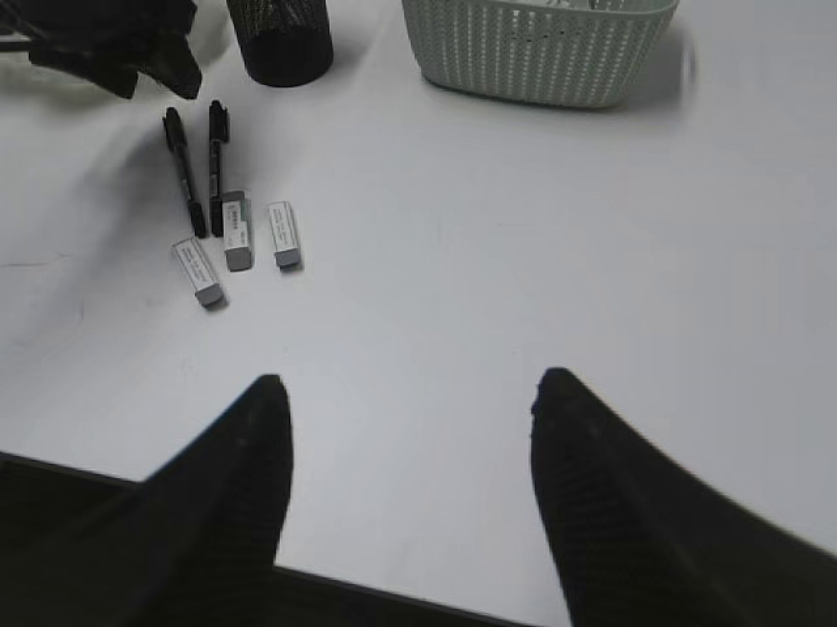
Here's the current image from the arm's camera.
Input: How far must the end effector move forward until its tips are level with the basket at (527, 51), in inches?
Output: 15.3 in.
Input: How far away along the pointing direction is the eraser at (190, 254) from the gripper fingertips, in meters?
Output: 0.293 m.
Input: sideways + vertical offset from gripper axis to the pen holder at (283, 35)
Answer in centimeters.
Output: Left by 9.3 cm; up by 4.6 cm.
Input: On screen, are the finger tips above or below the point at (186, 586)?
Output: Above.
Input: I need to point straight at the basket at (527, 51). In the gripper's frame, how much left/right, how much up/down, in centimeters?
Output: Right by 8.8 cm; up by 3.7 cm.
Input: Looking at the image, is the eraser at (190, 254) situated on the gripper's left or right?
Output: Left.
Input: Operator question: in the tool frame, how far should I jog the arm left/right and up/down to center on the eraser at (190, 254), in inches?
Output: Left by 5.5 in; down by 3.1 in.
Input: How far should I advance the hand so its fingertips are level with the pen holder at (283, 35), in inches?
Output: 17.2 in.
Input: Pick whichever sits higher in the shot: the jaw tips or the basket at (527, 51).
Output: The basket at (527, 51).
